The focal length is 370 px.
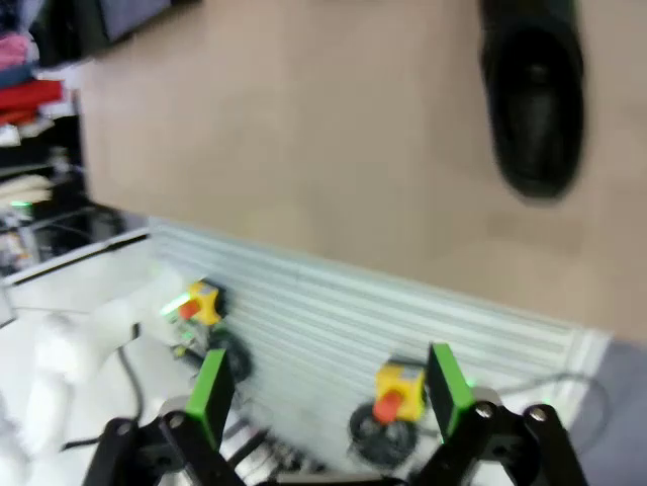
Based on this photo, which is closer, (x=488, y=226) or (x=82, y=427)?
(x=488, y=226)

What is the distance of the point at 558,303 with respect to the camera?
1.013 ft

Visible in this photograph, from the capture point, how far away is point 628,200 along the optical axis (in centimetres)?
24.3

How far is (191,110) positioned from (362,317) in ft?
1.446

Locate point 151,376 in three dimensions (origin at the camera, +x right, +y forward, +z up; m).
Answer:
(-0.585, 1.099, -0.425)

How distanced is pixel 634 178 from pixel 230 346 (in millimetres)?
847

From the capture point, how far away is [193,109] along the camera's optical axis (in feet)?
1.668

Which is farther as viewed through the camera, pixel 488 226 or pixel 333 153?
pixel 333 153

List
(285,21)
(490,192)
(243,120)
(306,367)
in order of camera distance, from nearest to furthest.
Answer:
(490,192), (285,21), (243,120), (306,367)

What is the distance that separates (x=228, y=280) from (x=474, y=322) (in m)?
0.534

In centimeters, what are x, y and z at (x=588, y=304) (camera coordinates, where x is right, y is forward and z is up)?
(25.8, 29.0, -5.3)

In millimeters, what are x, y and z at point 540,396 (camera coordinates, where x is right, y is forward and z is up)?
(332, 465, -224)

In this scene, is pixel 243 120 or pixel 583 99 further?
pixel 243 120

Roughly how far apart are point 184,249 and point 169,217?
0.267 m

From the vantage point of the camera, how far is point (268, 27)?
1.290 feet

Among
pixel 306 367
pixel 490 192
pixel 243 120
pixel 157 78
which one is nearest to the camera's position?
pixel 490 192

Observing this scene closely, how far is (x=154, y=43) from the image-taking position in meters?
0.521

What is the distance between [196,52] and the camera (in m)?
0.470

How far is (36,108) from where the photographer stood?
133.3 cm

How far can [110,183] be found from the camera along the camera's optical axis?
2.427 ft

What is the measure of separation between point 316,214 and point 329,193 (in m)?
0.032

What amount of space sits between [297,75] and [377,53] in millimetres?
104

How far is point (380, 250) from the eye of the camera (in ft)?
1.341
